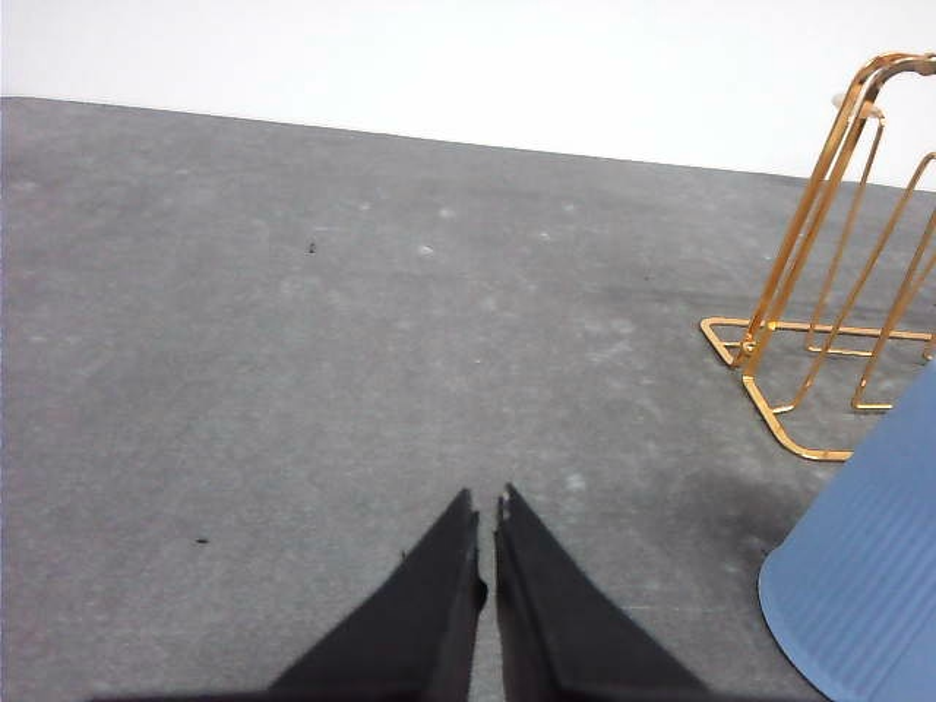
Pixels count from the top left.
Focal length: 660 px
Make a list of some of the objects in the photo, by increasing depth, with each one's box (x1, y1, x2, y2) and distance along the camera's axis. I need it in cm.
blue cylindrical container: [759, 363, 936, 702], 21.6 cm
gold wire rack: [701, 53, 936, 461], 41.4 cm

